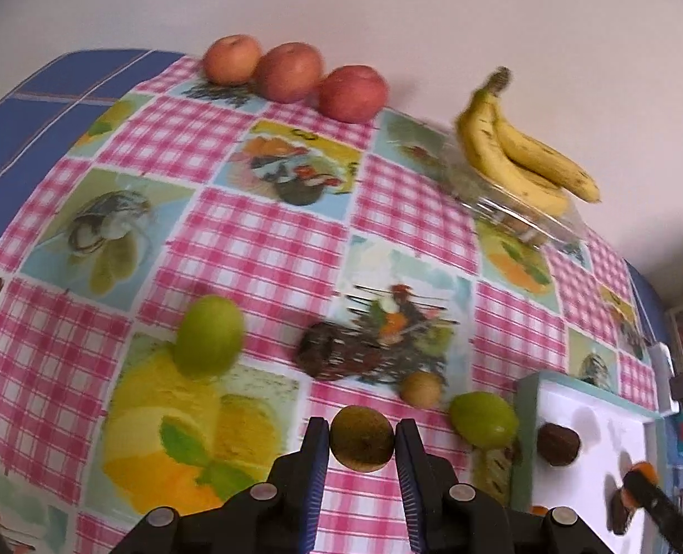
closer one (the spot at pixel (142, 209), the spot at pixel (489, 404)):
the spot at pixel (489, 404)
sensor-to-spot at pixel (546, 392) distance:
10.2 inches
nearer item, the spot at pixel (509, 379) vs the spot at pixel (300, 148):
the spot at pixel (509, 379)
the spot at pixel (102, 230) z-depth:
8.5 inches
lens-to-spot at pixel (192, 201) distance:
9.9 inches
